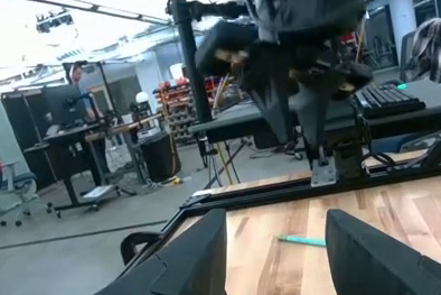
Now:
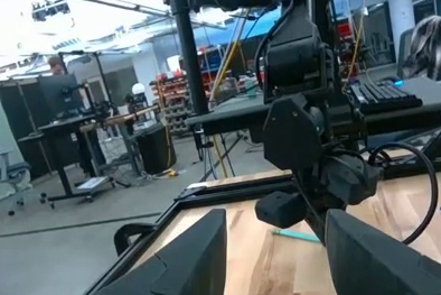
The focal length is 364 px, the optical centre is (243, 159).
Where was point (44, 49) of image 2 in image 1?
[48, 60]
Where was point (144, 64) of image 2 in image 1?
[148, 73]
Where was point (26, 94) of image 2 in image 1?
[31, 105]
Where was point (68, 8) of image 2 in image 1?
[72, 19]
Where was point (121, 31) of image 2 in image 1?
[124, 41]
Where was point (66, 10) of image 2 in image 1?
[70, 21]
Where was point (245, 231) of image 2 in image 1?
[251, 238]
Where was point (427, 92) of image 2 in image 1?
[429, 95]
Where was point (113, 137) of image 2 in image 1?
[118, 146]
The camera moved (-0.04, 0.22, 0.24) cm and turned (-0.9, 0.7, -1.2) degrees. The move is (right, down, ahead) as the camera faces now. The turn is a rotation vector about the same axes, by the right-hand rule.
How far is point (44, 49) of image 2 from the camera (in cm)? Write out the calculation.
Match in image 1: (48, 60)
Lens distortion: small
Without the rotation = (48, 60) rotated by (0.9, -0.7, 1.2) degrees = (44, 49)
Shift in x = 44 - 44 = 0 px, too small to triangulate
Depth ~ 444.4 cm
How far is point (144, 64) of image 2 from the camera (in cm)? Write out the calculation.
Match in image 1: (148, 73)
Lens distortion: small
Without the rotation = (148, 73) rotated by (0.9, -0.7, 1.2) degrees = (145, 65)
Shift in x = 145 - 144 = 1 px, too small to triangulate
Depth ~ 444.4 cm
